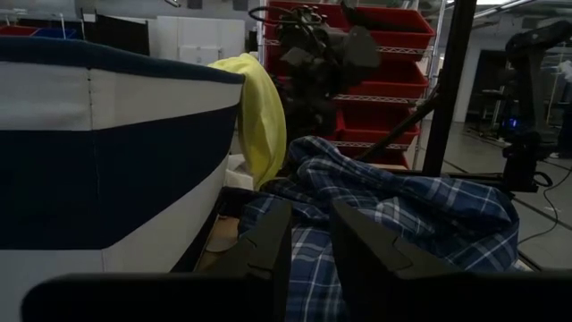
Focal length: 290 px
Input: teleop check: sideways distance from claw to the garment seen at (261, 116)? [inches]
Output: left: 1.6 inches
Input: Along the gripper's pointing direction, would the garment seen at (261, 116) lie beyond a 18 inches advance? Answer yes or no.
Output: no
